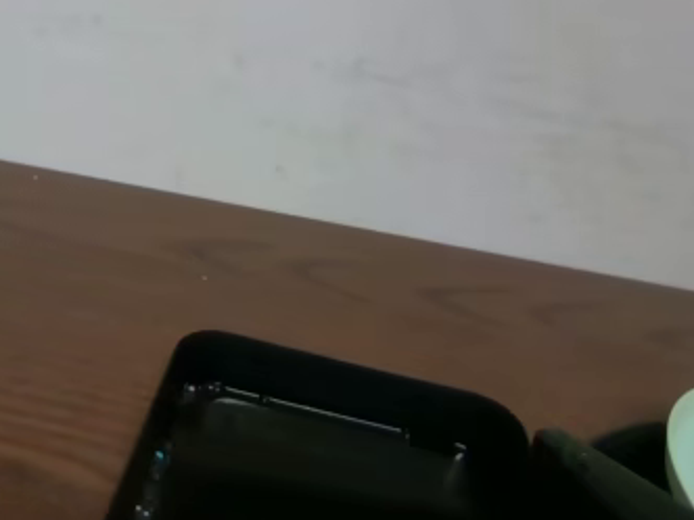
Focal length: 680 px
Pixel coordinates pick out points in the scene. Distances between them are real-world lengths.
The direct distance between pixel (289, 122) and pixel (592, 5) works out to 244 mm.
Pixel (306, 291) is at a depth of 515 mm.
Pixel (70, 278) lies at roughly 447 mm from the camera.
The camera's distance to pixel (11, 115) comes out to 529 mm.
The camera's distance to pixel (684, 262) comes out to 644 mm.
